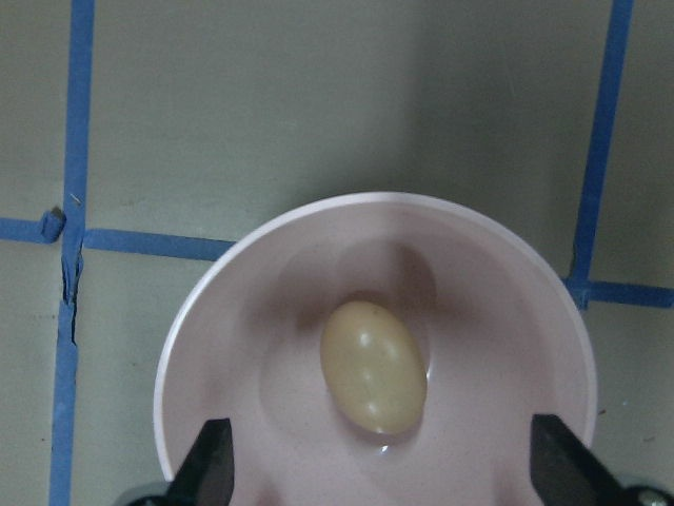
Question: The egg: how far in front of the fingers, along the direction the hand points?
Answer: approximately 3.5 centimeters

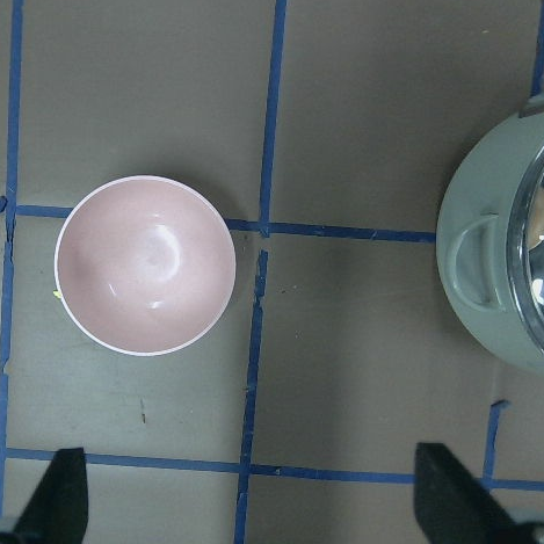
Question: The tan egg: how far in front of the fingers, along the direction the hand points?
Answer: approximately 29.5 centimeters

